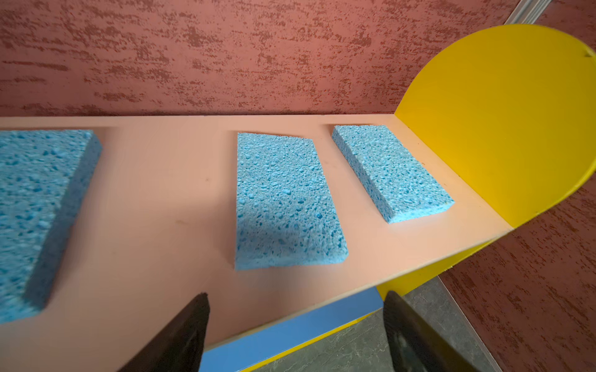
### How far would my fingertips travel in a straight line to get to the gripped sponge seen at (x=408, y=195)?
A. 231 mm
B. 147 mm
B

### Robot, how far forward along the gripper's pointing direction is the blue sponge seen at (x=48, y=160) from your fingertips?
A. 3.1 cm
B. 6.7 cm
B

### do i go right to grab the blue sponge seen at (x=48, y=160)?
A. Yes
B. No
B

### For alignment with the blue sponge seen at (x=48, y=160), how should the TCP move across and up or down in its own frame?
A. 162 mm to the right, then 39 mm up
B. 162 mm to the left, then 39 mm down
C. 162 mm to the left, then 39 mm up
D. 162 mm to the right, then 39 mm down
C

